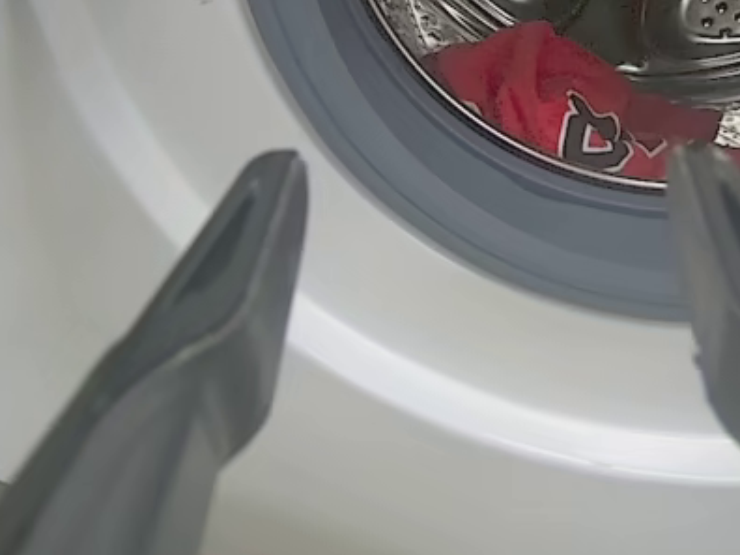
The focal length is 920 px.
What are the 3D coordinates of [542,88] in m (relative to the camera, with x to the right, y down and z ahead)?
(0.097, -0.106, 0.508)

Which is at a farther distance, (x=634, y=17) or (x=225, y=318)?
(x=634, y=17)

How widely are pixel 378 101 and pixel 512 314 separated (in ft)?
0.380

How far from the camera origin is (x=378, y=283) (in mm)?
430

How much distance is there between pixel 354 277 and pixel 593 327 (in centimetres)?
11.1

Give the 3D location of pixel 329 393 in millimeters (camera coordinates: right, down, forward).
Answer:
(-18, 53, 456)

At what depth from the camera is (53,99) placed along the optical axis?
38.5cm

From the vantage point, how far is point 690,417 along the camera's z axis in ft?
1.401

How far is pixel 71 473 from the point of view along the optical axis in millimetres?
74

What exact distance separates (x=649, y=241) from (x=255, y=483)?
0.247 m

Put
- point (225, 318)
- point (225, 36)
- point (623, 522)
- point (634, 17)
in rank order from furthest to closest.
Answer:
point (634, 17) → point (623, 522) → point (225, 36) → point (225, 318)

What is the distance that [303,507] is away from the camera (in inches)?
20.61

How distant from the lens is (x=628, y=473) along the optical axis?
436 mm

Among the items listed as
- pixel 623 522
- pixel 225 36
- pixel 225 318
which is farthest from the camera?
pixel 623 522

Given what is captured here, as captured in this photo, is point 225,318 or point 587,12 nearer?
point 225,318

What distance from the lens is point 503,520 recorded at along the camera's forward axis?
484 mm

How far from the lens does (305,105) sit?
37.4cm

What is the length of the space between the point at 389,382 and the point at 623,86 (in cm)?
24.1

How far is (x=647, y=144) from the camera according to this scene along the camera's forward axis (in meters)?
0.503

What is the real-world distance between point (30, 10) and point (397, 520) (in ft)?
1.007

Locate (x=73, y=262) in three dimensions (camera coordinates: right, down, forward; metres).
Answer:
(-0.133, -0.008, 0.446)

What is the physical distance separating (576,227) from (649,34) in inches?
15.04
